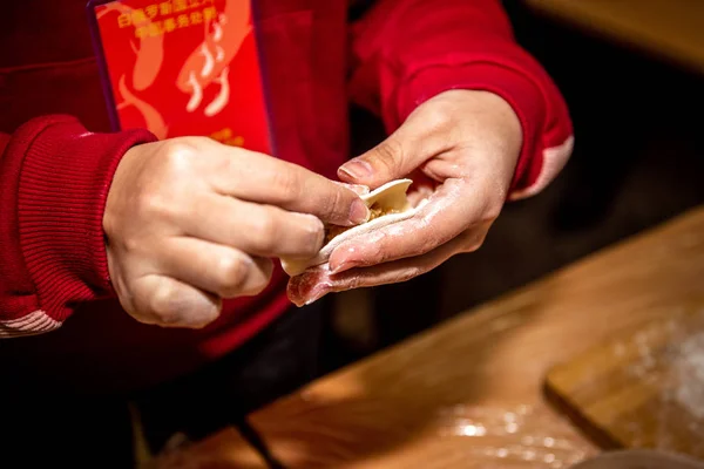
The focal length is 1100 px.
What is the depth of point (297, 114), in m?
0.61
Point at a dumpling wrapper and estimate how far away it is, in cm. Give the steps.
Pixel: (372, 199)
Edges: (288, 273), (412, 182)
Span in the image = √((412 - 288)² + (273 - 182)²) = 154 px
Actual span ≈ 7.5 cm
Depth = focal length × actual span / span in the image = 1100 × 7.5 / 154 = 53.6 cm
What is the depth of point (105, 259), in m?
0.47
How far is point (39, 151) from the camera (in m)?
0.47
